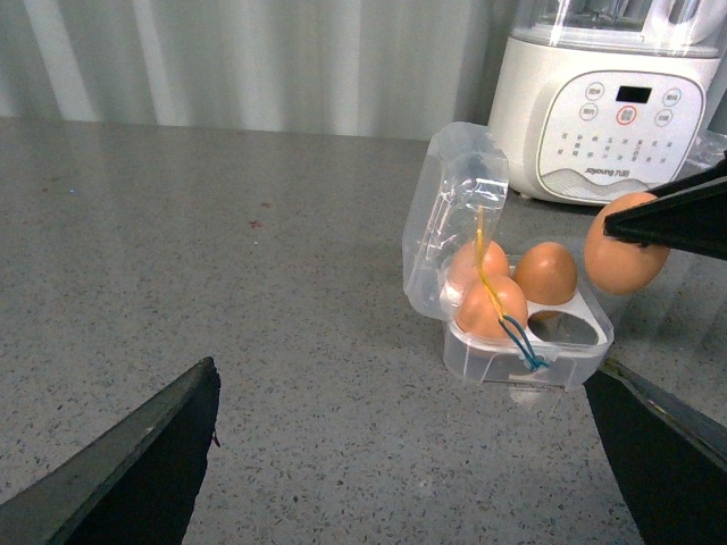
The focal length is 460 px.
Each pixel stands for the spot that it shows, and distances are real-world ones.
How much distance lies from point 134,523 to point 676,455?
89mm

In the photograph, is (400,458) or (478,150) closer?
(478,150)

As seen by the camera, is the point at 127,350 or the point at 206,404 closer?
the point at 206,404

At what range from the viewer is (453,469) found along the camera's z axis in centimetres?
22.3

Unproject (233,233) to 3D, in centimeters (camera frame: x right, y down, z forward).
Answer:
(-12.3, -4.4, 42.9)

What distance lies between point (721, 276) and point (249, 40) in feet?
2.172

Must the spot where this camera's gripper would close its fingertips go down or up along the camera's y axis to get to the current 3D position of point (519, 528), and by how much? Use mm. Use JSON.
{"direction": "down", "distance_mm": 89}

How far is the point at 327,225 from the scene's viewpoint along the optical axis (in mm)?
453

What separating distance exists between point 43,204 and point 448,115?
56.2 centimetres

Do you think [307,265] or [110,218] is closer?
[307,265]

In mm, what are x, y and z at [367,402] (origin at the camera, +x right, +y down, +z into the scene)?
(3, 70, 257)

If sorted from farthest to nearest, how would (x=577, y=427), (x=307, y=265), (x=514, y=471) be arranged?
(x=307, y=265) > (x=577, y=427) > (x=514, y=471)

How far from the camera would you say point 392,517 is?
7.93 inches

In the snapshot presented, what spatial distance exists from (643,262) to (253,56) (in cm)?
63.1

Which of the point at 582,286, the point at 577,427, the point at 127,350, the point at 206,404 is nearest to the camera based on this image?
the point at 206,404

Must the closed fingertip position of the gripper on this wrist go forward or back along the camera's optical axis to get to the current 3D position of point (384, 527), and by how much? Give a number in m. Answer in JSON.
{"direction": "forward", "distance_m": 0.096}

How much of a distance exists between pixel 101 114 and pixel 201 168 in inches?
11.44

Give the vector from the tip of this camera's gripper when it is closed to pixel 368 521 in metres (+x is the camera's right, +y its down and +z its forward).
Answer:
(-0.006, 0.086, 0.098)

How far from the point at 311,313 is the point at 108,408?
138 mm

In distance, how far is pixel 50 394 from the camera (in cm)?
25.3

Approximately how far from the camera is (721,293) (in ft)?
1.265

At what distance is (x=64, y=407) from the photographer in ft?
0.804

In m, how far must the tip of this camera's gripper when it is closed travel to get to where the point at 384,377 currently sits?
0.177

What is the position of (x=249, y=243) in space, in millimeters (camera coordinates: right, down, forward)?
(-103, -33, 413)

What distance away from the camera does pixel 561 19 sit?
456 mm

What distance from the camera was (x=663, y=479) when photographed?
0.079 meters

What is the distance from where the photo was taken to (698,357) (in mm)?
311
